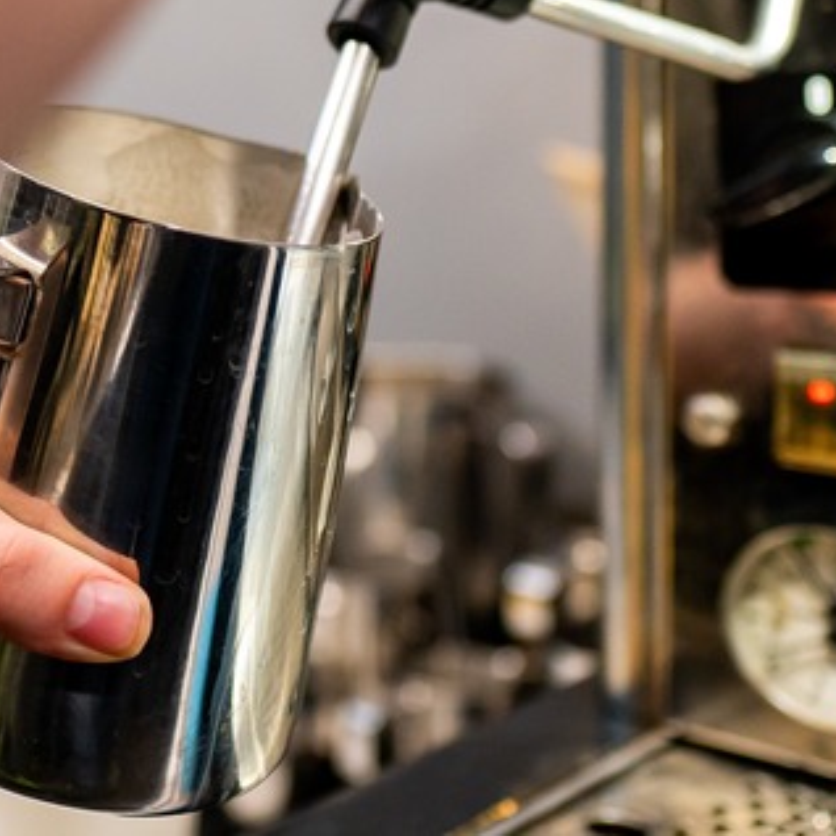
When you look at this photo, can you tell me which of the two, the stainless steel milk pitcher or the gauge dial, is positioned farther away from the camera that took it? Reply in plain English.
I'd go with the gauge dial.
